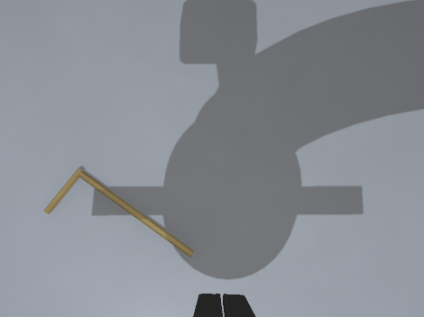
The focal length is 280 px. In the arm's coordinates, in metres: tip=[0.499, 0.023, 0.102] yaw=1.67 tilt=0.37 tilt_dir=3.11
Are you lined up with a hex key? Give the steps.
Hex key: pixel (119, 202)
Where the gripper would land: (212, 282)
Offset right in the picture ≈ -0.049 m
Offset up in the picture ≈ 0.040 m
Picture right, in the arm's axes = (cos(yaw), sin(yaw)) = (cos(1.67), sin(1.67)) = (-0.099, 0.995)
Picture up, in the arm's axes = (-sin(yaw), cos(yaw)) = (-0.995, -0.099)
Move = offset right × picture right + offset up × picture up = -0.049 × (-0.099, 0.995) + 0.040 × (-0.995, -0.099) = (-0.035, -0.053) m
Goal = tip + move = (0.499, 0.023) + (-0.035, -0.053) = (0.464, -0.030) m
Length of the move = √((-0.035)² + (-0.053)²) = 0.064 m
Lined up (within 0.02 m)? 0.064 ≥ 0.02, so no
